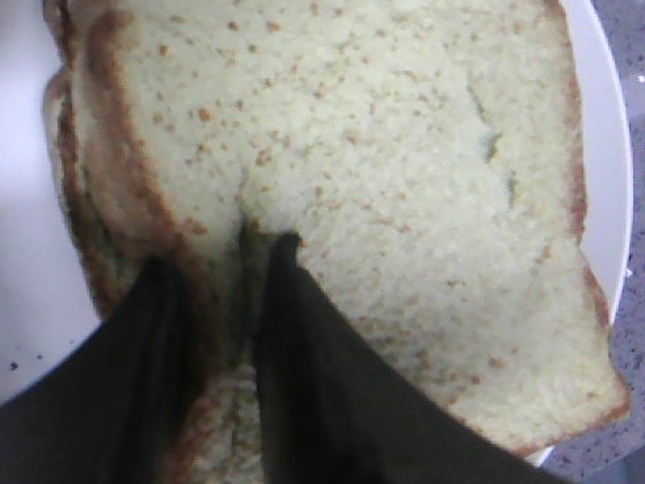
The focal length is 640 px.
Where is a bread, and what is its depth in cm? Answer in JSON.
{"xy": [332, 62], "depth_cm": 12.7}
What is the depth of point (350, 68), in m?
0.129
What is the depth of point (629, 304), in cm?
20.2
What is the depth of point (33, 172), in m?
0.143
